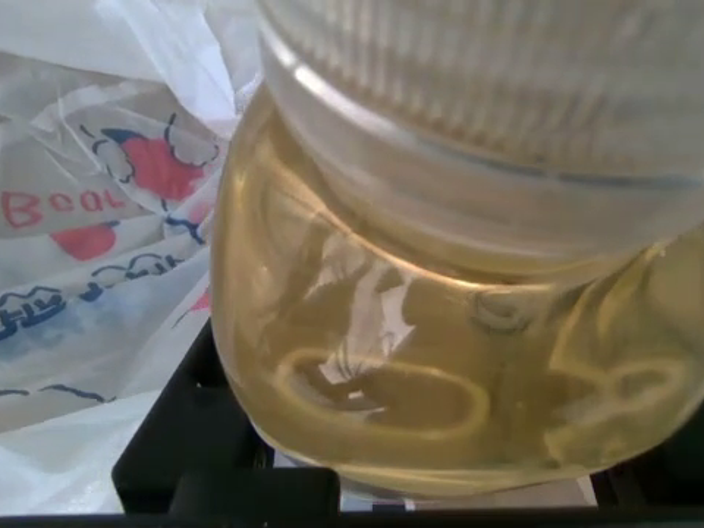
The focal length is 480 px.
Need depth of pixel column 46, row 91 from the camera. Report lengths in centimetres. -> It's about 23.9 centimetres away.
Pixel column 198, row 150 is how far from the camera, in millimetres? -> Maybe 277 millimetres.
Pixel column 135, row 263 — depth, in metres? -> Estimated at 0.249 metres.
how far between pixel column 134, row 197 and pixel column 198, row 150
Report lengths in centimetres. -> Around 4.5 centimetres.
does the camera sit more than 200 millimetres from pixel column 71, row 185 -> yes
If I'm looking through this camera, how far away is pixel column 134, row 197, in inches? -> That's 10.1 inches.
